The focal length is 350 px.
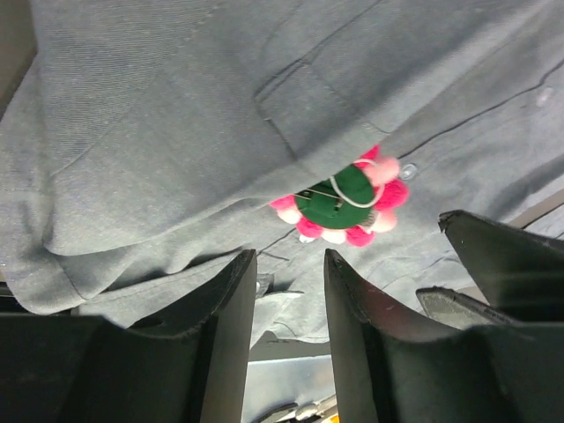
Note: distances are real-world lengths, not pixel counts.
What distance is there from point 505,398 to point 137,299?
224mm

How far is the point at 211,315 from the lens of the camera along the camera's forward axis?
78 mm

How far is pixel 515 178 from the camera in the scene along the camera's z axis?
293 mm

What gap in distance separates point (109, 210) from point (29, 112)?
4.7 cm

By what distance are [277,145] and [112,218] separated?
0.256 ft

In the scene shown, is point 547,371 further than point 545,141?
No

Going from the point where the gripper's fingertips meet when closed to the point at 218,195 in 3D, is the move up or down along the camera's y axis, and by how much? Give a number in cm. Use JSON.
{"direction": "up", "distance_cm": 2.7}

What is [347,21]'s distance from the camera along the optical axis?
0.121m

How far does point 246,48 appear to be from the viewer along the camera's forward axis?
0.381ft

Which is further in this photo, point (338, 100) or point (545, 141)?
point (545, 141)

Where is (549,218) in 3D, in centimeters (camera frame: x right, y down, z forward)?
(32.4, 0.9, 42.0)

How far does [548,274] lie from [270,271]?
0.174 meters

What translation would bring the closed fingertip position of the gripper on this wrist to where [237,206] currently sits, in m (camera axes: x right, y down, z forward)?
(-0.028, -0.022, 0.039)

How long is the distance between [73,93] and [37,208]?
0.191ft

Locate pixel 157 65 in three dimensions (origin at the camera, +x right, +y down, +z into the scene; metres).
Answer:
(-0.043, -0.049, 0.115)

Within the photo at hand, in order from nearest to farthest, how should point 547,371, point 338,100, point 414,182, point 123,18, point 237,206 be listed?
point 547,371 → point 123,18 → point 338,100 → point 237,206 → point 414,182

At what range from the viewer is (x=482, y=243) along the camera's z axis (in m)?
0.180

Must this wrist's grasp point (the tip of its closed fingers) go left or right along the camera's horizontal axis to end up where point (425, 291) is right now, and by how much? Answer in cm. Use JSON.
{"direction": "right", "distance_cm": 5.9}

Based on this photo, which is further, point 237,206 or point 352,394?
point 237,206

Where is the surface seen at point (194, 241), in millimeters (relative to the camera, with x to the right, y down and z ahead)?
(-52, 16, 195)

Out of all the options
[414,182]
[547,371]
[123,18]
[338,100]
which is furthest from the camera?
[414,182]

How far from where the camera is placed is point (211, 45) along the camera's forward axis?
11.4cm

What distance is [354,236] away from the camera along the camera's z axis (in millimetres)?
193

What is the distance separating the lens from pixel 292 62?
0.122 m

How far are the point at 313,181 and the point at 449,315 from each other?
3.26 inches

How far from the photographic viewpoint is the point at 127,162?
13.4cm

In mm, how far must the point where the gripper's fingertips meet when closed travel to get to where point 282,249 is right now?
105
